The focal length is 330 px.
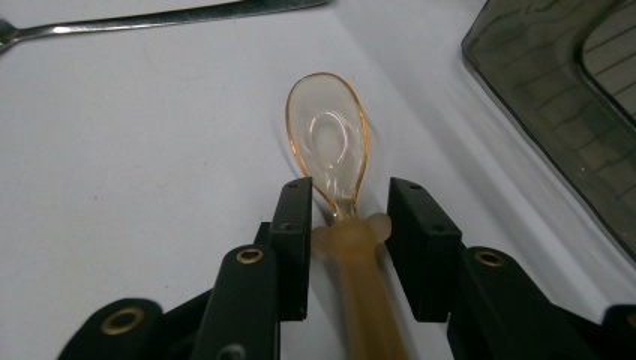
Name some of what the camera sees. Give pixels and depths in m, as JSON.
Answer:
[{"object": "small spoon", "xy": [327, 141], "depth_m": 0.101}]

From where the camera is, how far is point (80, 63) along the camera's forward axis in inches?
5.18

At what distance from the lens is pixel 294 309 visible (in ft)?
0.24

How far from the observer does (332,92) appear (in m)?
0.13

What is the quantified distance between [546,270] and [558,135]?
4.6 cm

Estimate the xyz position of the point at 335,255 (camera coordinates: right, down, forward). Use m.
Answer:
(0.005, 0.020, 0.085)

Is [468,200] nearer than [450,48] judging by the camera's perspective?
Yes

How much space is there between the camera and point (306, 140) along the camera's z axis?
10.7 cm

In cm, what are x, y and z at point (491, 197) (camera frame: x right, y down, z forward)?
(6.1, 0.6, 11.5)

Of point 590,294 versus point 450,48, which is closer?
point 590,294

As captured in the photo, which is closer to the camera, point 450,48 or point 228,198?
point 228,198

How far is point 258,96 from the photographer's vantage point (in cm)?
12.7

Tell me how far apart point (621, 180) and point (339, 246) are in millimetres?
91

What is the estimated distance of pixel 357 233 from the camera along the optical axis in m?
0.09

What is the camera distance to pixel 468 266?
64 millimetres

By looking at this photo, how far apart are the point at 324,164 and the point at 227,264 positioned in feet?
0.14

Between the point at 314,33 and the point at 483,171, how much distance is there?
8.8 cm

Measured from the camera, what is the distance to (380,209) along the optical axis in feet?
0.31
